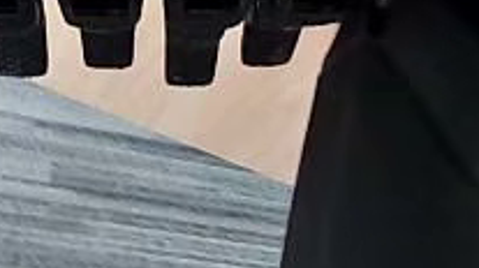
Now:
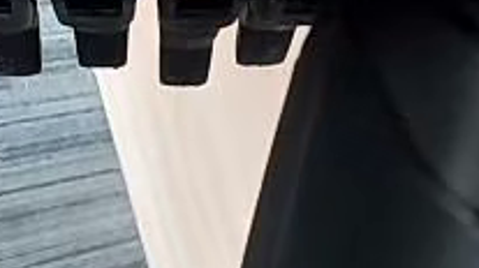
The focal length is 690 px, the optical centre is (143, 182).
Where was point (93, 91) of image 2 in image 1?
out of view
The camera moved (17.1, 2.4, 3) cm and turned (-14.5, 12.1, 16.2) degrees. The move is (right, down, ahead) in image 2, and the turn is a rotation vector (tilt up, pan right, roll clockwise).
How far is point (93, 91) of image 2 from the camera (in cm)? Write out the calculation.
Same point in image 1: out of view, so can't triangulate
Depth ≈ 68.3 cm
